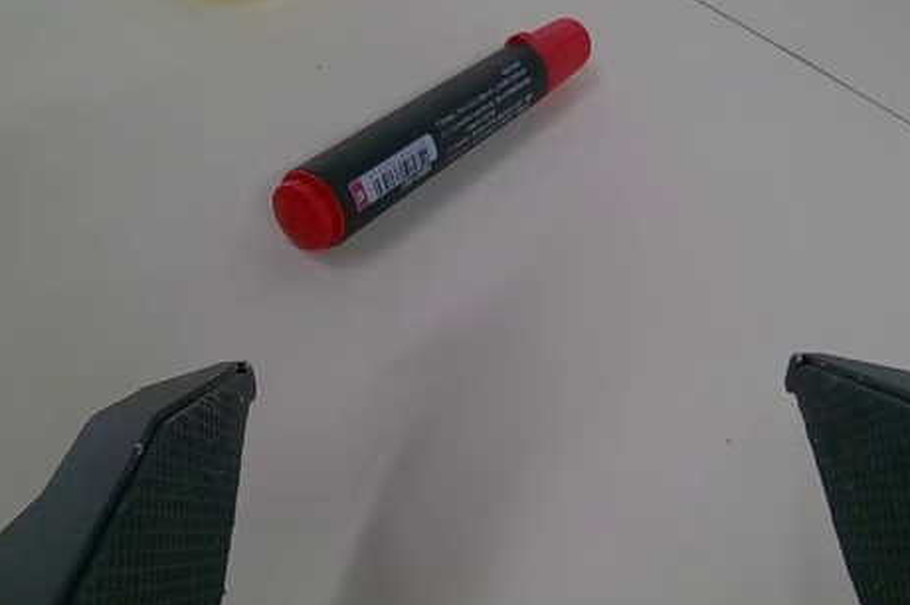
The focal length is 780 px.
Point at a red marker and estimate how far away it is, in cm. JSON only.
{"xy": [345, 186], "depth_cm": 16.8}
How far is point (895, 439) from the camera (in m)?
0.08
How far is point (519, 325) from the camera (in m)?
0.17
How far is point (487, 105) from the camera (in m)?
0.20
